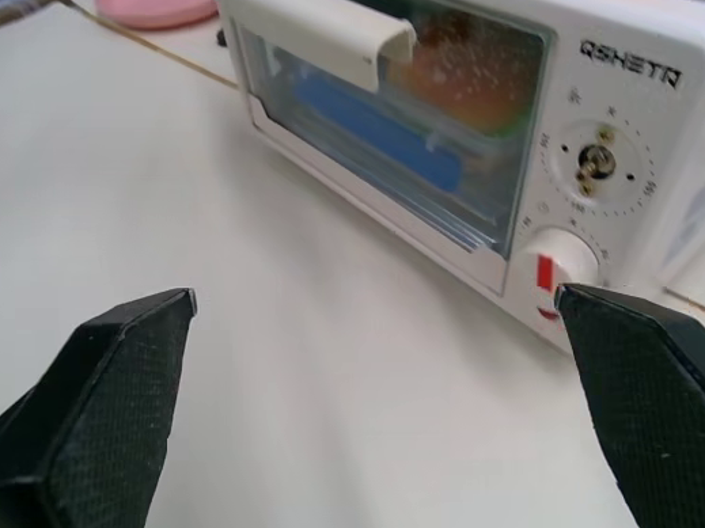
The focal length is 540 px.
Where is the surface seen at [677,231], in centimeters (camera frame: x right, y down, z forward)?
(13.8, -1.4, 22.6)

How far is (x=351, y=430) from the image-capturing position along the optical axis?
27.7 centimetres

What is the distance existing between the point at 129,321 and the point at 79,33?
70.1 centimetres

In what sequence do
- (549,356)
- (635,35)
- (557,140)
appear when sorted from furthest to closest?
(549,356)
(557,140)
(635,35)

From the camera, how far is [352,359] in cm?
30.7

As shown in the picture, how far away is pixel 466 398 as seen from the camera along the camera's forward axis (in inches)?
11.11

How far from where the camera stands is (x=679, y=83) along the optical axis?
156mm

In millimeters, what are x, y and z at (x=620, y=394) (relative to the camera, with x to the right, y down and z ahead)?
(40, 20, 81)

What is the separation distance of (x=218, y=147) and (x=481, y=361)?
29.1 cm

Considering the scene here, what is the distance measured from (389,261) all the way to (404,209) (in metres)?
0.045

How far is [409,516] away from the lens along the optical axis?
24.6cm

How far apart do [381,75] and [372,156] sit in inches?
2.22

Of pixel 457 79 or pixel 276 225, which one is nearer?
pixel 457 79

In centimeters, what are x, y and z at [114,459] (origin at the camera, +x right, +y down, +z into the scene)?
(-3.0, 2.5, 6.8)

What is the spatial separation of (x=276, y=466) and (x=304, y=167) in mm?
205

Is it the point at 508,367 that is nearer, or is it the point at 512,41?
the point at 512,41

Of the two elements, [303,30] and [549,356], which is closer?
[303,30]

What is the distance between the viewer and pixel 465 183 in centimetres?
27.1

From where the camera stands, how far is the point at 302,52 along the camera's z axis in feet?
0.838

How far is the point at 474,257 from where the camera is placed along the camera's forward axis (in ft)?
0.947

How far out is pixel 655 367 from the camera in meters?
0.072

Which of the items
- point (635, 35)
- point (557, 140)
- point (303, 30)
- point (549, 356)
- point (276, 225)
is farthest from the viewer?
point (276, 225)

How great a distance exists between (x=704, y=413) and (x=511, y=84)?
177 mm
